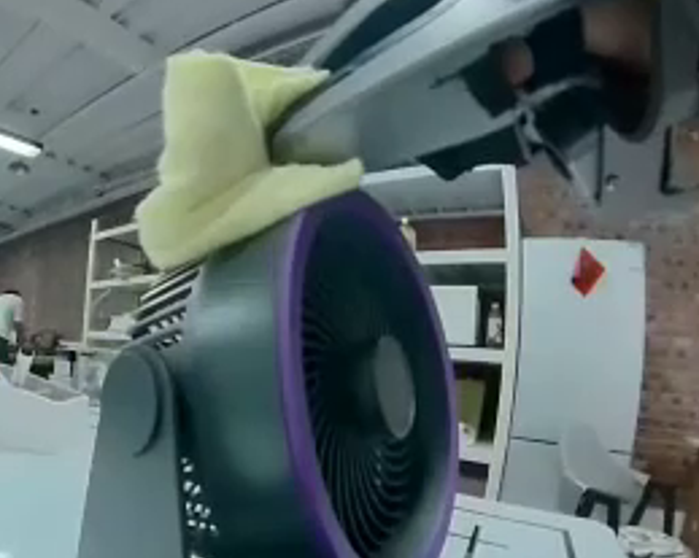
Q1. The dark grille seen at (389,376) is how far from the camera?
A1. 0.15 meters.

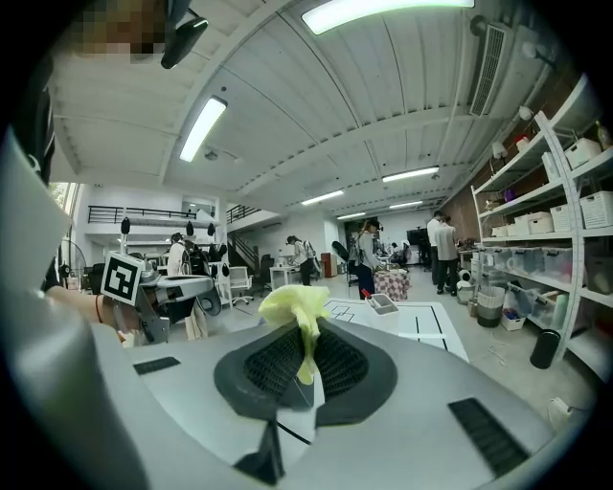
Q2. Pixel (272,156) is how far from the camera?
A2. 2.47 meters.

